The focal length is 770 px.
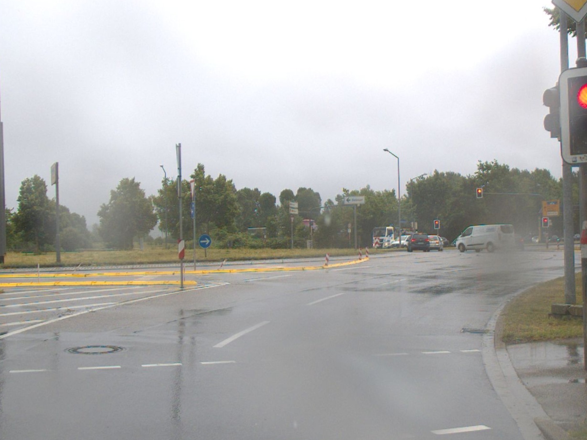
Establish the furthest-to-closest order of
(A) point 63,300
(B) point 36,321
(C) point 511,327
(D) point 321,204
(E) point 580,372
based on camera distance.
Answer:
(D) point 321,204
(A) point 63,300
(B) point 36,321
(C) point 511,327
(E) point 580,372

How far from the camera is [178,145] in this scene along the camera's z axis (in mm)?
20884

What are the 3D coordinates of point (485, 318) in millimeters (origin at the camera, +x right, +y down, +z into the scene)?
(3435, 1680, 13718)

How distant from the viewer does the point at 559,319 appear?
12.3 m

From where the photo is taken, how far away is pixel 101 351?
980cm

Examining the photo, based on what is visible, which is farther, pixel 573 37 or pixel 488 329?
pixel 488 329

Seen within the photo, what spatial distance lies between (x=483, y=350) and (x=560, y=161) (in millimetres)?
2857

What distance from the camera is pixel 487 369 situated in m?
8.77

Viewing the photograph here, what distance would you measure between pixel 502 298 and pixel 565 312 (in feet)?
15.3

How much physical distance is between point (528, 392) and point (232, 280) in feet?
53.0

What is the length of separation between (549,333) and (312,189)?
35050mm

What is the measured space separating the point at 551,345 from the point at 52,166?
26.2m

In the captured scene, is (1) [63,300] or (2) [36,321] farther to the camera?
(1) [63,300]

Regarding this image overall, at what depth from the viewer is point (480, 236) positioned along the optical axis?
58.5 m

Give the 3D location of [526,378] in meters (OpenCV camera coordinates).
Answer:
(2.48, 1.61, 8.14)

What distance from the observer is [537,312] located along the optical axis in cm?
1334

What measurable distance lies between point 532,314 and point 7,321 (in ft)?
29.3

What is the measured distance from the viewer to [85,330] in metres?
12.0

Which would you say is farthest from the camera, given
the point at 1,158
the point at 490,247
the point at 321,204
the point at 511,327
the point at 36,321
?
the point at 490,247

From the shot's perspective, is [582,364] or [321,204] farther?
[321,204]

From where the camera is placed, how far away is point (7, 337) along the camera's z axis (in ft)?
37.2

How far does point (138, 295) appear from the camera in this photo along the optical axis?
18179 millimetres

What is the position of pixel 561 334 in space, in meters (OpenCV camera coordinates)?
(3.84, 1.56, 10.94)
